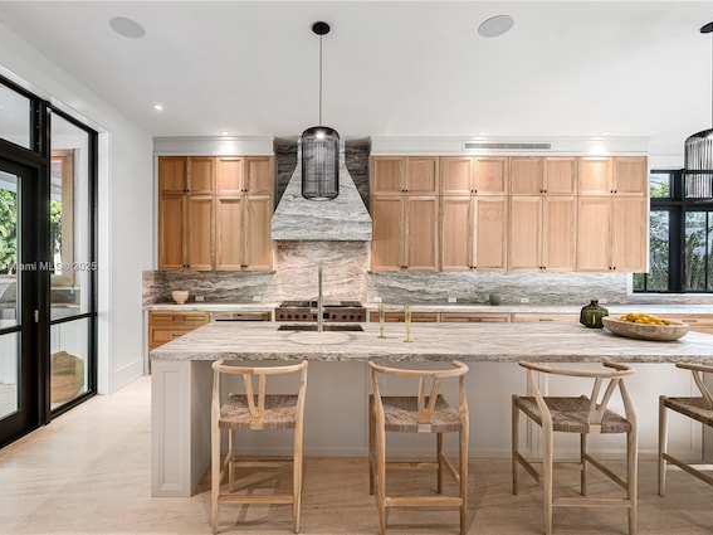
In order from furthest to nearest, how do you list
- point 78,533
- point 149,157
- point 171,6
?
1. point 149,157
2. point 171,6
3. point 78,533

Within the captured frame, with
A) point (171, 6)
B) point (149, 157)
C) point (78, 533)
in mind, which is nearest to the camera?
point (78, 533)

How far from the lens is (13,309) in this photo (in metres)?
2.82

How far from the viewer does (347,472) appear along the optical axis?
2.45 meters

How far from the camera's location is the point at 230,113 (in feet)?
13.1

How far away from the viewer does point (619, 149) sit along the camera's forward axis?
494 cm

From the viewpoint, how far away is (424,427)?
1845mm

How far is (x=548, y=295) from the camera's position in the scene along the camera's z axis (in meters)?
5.28

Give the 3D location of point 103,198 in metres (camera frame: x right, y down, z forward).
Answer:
(-2.53, -0.69, 3.82)

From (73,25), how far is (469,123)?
360 cm

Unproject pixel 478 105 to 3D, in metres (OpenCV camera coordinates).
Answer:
(1.16, -1.56, 3.85)

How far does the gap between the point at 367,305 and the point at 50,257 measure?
3.15 meters

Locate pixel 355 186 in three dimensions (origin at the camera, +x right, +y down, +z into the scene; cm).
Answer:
(-2, -99, 486)

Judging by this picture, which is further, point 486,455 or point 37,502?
point 486,455

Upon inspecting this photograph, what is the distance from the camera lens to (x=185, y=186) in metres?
4.76

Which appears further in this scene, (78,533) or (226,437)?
(226,437)

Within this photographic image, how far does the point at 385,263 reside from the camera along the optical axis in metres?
4.88

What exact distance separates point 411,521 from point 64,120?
4.14 metres

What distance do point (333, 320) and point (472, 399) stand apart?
2053mm

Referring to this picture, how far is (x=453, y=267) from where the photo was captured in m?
4.91

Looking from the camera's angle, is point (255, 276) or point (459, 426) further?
point (255, 276)

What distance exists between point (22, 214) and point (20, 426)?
162 cm

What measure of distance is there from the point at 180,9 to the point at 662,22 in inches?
119
